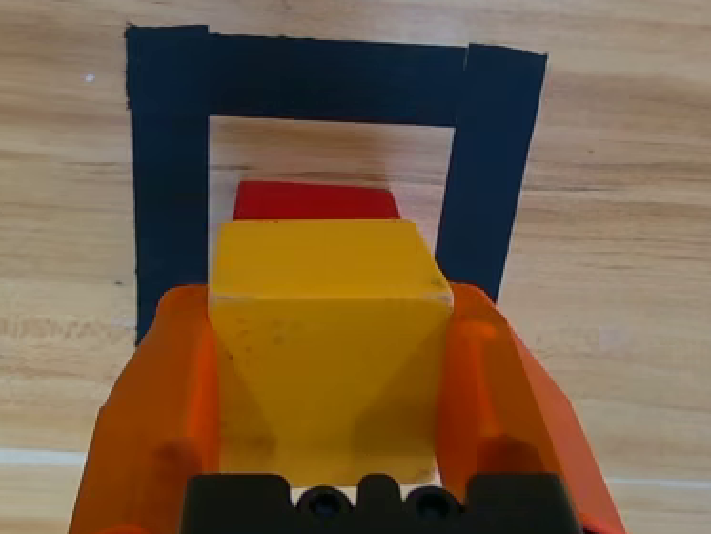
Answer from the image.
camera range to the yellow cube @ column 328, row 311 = 12.5 cm.
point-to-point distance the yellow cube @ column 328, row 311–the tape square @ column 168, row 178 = 8.6 cm.
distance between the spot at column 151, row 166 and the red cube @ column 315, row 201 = 4.3 cm.
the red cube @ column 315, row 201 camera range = 19.2 cm.
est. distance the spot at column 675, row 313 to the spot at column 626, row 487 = 6.4 cm.
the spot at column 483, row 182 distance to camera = 20.0 cm.
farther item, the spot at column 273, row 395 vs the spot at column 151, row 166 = The spot at column 151, row 166.
